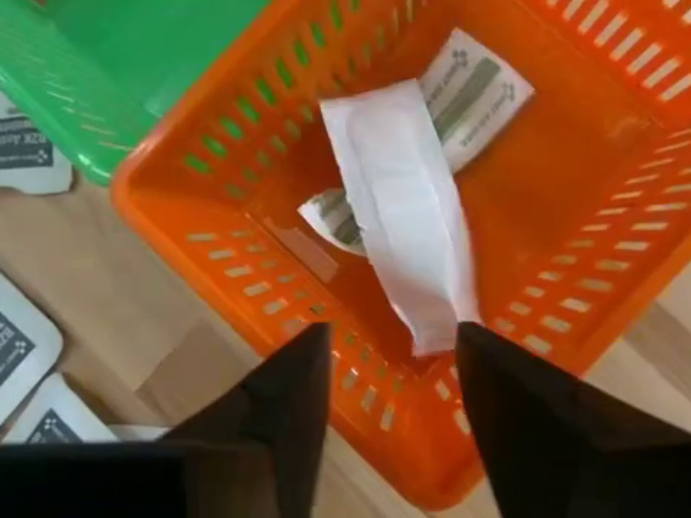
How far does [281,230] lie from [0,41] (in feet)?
0.321

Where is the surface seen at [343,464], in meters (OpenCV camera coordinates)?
(-0.001, 0.071, 0.162)

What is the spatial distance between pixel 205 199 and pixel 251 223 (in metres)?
0.024

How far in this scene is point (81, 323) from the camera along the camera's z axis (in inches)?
6.89

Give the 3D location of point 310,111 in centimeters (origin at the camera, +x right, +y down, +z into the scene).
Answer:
(-1.2, -4.8, 15.3)

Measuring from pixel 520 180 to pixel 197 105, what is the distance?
10.7 centimetres

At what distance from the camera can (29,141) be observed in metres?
0.180

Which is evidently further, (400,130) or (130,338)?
(130,338)

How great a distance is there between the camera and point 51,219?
17.9 cm

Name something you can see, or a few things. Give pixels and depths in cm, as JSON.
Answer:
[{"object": "green-printed packet", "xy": [471, 94], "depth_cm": 15.9}, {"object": "white strip packet", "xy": [399, 209], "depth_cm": 14.3}, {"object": "orange basket", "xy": [635, 187], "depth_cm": 14.6}]

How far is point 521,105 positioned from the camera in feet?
0.527

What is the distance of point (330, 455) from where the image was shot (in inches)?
6.40

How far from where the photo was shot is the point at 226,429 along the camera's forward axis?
0.198 feet

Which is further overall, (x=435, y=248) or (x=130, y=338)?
(x=130, y=338)

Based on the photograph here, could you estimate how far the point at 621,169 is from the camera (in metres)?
0.157

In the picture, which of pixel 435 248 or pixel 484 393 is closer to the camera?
pixel 484 393

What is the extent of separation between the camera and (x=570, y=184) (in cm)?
15.8

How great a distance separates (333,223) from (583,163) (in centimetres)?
8.9
